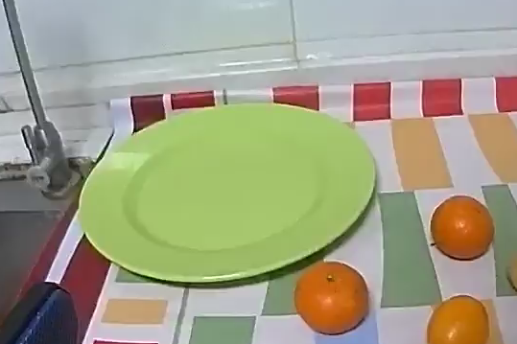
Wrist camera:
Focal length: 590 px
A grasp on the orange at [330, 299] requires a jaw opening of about 4.1 cm.
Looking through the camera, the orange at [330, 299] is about 30.3 cm away.
